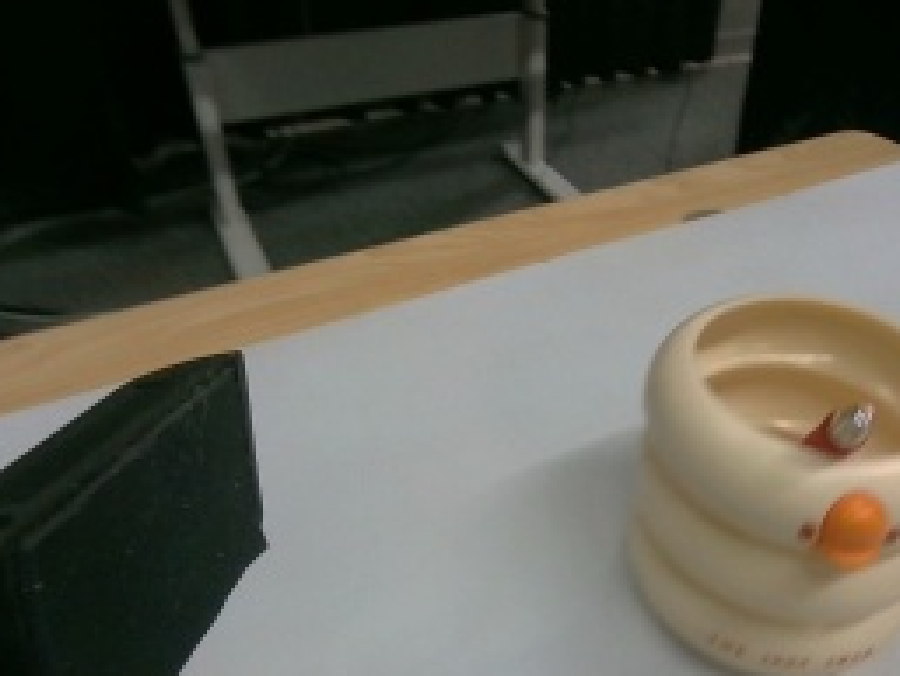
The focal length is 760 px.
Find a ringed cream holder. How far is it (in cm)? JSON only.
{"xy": [786, 534], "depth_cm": 20.5}
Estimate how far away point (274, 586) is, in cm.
28.4
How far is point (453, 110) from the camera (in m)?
2.311
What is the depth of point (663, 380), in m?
0.234
